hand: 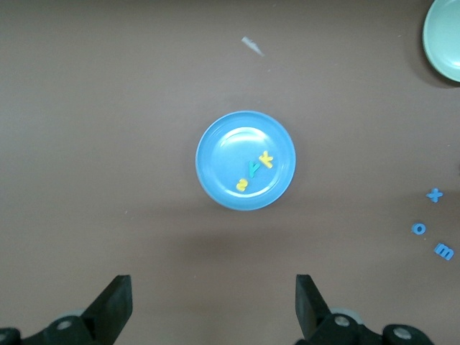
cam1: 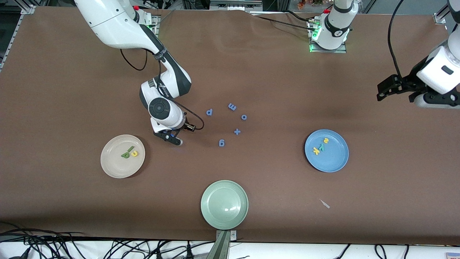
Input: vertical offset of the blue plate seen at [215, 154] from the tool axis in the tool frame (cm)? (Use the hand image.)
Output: 6.9 cm up
